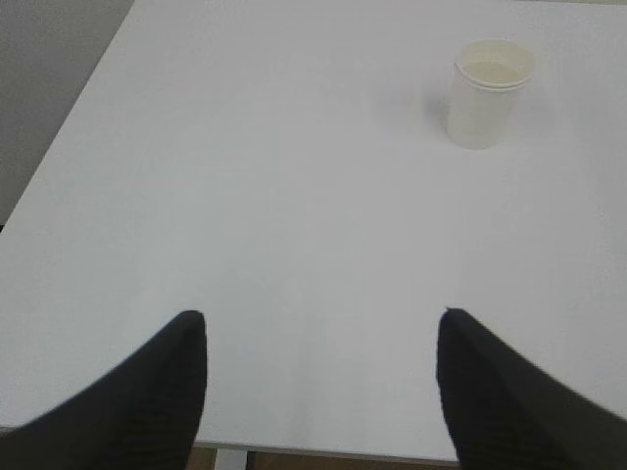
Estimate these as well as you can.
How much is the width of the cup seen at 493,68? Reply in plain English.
Close to 5.8cm.
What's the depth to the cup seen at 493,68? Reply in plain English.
Approximately 44.8cm.
